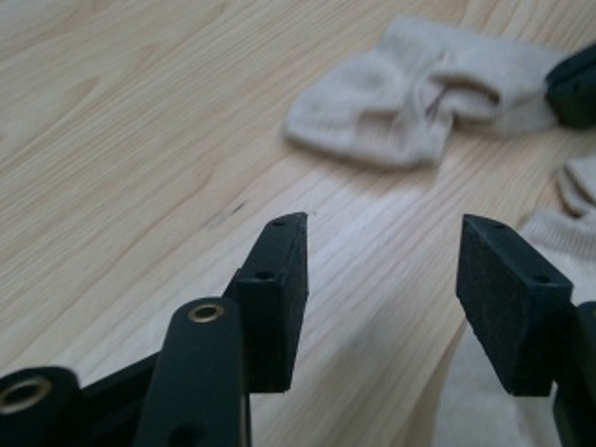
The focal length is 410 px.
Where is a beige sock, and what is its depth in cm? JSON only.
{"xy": [438, 75], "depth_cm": 18.2}
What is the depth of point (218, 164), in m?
0.171
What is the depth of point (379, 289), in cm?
14.1
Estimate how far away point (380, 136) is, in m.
0.177
